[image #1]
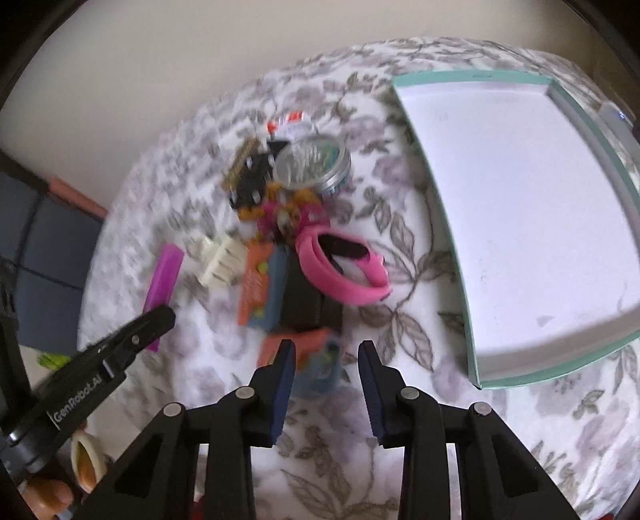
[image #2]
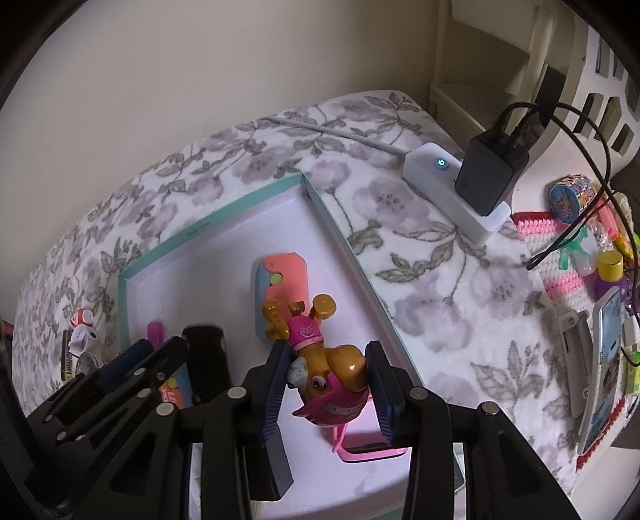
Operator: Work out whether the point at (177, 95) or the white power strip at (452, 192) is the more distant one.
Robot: The point at (177, 95).
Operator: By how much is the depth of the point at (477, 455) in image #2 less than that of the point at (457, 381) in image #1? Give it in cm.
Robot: 8.4 cm.
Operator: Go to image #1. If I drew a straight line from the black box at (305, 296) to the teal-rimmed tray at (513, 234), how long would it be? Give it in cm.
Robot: 15.7 cm.
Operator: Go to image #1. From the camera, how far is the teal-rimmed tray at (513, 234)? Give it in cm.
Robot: 13.9 cm.
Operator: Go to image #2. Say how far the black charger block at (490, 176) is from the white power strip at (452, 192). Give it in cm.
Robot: 5.1 cm.
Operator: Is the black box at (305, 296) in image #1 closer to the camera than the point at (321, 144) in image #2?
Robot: Yes.
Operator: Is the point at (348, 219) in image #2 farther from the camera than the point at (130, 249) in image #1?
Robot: No.
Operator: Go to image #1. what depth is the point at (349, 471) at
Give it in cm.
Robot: 14.0 cm.
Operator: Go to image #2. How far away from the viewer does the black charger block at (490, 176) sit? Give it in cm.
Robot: 14.0 cm.
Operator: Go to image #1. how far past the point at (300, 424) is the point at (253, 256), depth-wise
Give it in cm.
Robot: 3.2 cm.
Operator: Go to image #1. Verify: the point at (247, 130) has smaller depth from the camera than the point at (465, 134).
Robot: No.
